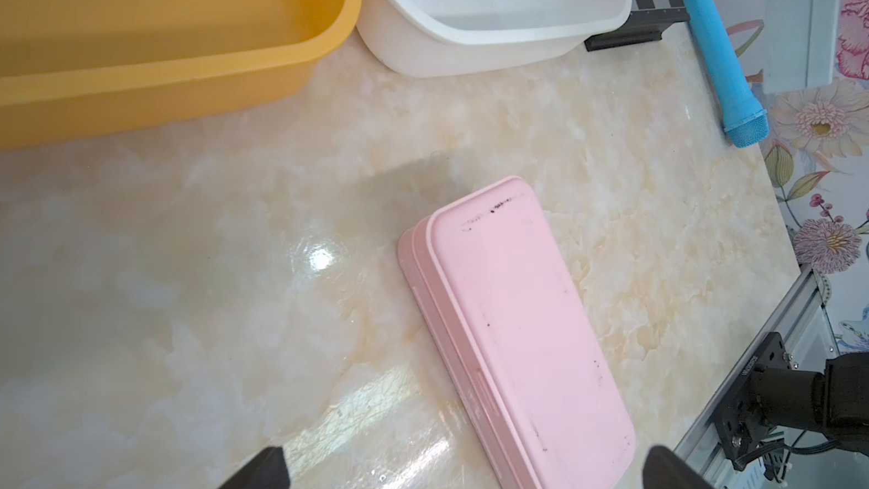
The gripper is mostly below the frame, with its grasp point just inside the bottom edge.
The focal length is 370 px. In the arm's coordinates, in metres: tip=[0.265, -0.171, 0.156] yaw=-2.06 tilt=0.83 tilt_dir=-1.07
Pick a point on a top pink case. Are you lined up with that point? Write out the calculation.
Top pink case: pixel (496, 296)
Where the gripper would land if it went straight down: (340, 395)
Gap right in the picture ~ 0.070 m
Gap up in the picture ~ 0.053 m
Picture right, in the arm's axes = (cos(yaw), sin(yaw)) = (cos(-2.06), sin(-2.06)) = (-0.470, -0.883)
Picture up, in the arm's axes = (-sin(yaw), cos(yaw)) = (0.883, -0.470)
Move = gap right * picture right + gap up * picture up = 0.070 * (-0.470, -0.883) + 0.053 * (0.883, -0.470) = (0.014, -0.087) m
Goal = tip + move = (0.265, -0.171) + (0.014, -0.087) = (0.279, -0.258) m
Distance to move = sqrt(0.014**2 + (-0.087)**2) = 0.088 m
Lined up (within 0.02 m)? 0.088 >= 0.02, so no
